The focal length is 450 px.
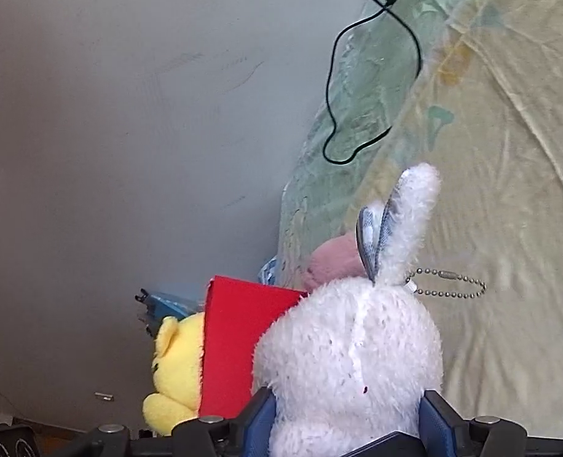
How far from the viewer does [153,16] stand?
625 mm

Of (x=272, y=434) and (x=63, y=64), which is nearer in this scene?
(x=272, y=434)

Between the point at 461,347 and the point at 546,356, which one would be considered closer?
the point at 546,356

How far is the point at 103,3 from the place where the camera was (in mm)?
603

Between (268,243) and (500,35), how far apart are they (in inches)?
31.42

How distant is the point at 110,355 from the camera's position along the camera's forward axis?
1522 mm

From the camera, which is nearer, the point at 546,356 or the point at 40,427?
the point at 546,356

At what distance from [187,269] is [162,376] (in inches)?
30.72

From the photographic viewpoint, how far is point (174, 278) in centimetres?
113.7

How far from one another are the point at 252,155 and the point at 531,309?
2.260 ft

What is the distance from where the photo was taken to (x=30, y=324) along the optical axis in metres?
1.38

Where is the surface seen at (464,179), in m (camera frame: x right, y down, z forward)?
(0.111, -0.032, 0.266)

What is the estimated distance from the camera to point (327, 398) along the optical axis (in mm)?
117

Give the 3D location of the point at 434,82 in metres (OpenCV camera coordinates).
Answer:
(0.111, -0.113, 0.322)

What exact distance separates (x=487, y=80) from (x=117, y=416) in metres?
2.34

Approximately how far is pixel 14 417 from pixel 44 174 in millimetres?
2294

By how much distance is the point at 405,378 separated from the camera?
0.392ft

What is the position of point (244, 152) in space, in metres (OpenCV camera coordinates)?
(-0.069, -0.138, 0.828)

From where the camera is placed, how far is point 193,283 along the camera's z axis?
1151mm

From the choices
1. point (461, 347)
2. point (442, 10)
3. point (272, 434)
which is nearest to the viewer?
point (272, 434)

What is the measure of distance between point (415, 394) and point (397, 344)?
1.5 centimetres

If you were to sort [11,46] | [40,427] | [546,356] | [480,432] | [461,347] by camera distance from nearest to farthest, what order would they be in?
[480,432], [546,356], [461,347], [11,46], [40,427]

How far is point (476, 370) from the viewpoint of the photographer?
21.0 cm
